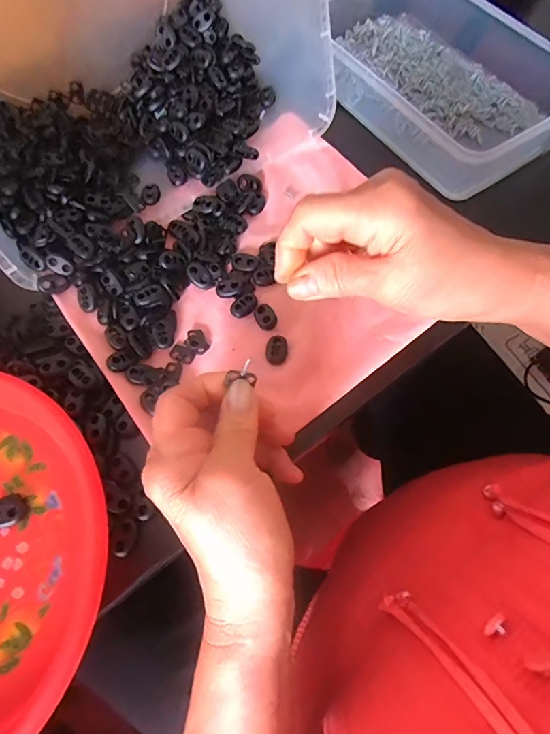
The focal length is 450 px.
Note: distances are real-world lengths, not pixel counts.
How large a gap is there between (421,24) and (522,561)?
0.50 meters

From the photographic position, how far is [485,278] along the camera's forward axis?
0.23m

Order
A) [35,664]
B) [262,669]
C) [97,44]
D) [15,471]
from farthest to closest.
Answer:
[97,44] → [15,471] → [35,664] → [262,669]

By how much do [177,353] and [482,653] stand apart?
0.25 meters

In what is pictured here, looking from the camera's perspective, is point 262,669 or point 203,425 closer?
point 262,669

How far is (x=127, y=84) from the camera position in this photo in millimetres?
404

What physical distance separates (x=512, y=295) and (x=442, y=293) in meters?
0.04

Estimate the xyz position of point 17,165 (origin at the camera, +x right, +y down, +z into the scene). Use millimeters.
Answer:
(-194, -152, 341)

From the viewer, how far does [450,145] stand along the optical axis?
0.33 metres

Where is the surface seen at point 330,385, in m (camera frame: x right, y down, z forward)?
(0.038, 0.013, 0.310)

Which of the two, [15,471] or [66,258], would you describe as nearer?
[15,471]

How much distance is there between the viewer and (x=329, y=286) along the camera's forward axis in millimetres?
255

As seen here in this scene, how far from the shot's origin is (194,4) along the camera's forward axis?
15.27 inches

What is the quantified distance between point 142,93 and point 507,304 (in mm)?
351

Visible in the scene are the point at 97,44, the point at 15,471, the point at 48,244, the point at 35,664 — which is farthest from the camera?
the point at 97,44

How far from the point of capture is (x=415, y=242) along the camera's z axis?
8.48 inches

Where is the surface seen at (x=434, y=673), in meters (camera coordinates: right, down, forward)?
(0.073, 0.140, 0.208)

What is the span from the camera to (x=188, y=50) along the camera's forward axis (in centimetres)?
39.0

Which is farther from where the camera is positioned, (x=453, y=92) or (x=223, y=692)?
(x=453, y=92)

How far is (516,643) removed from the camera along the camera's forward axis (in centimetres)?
19.9

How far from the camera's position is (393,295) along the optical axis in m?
0.23

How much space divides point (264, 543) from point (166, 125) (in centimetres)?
34.7

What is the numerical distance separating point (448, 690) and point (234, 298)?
0.26 meters
